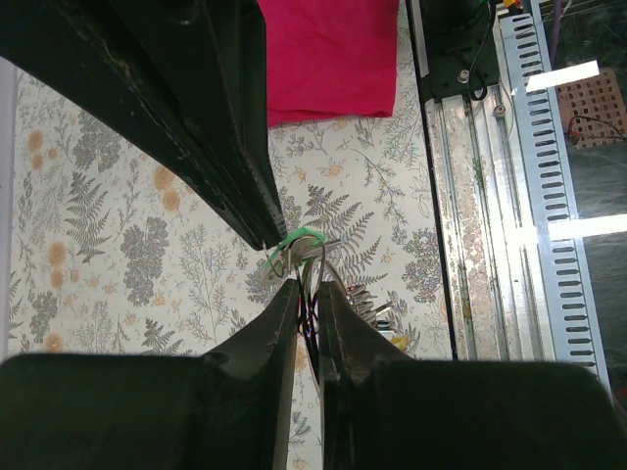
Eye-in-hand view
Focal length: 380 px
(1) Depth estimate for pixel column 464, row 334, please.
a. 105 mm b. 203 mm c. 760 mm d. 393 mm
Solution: d
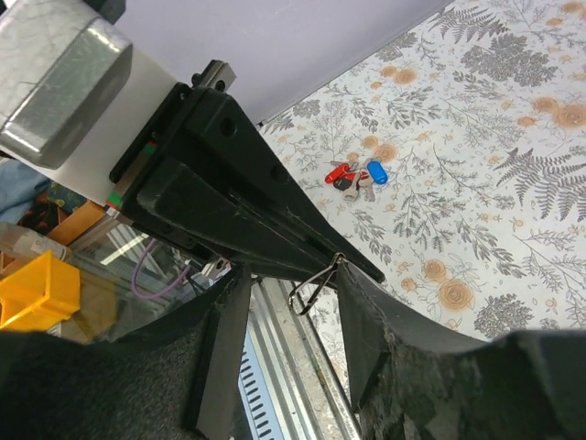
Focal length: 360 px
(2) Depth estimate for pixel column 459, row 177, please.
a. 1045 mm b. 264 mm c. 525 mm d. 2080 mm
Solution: c
